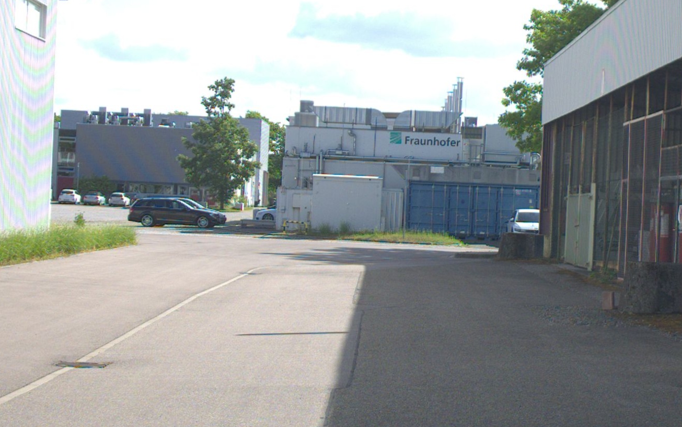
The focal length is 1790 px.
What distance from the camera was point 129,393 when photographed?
567 inches

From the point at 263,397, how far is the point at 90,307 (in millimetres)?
10667

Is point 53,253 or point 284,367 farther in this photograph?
point 53,253

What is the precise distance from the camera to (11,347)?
18.1 m

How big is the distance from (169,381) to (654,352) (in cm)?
587

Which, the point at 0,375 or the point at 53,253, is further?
the point at 53,253

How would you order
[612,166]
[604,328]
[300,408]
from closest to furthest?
[300,408], [604,328], [612,166]

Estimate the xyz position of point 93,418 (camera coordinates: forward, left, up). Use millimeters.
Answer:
(12747, 1757, -1447)

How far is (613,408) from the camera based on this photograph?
1335 centimetres

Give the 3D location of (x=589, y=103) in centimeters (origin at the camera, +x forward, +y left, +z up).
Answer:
(4369, -607, 266)

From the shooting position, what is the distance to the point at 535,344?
1963cm

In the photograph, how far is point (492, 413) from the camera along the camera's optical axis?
1300 centimetres

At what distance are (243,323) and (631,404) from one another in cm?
941

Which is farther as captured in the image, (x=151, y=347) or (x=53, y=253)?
(x=53, y=253)

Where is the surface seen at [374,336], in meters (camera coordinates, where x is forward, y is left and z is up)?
(20.40, -0.38, -1.40)

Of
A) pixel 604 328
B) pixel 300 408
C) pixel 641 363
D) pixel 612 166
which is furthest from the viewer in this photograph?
pixel 612 166

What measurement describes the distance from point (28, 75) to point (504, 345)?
2939 centimetres

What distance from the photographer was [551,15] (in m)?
62.5

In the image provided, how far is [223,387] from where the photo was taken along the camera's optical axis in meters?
14.9

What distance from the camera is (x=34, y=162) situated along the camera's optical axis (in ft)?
158

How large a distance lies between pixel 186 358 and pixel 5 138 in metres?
27.4

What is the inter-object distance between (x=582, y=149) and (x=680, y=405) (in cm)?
3864

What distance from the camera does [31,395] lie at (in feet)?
47.1
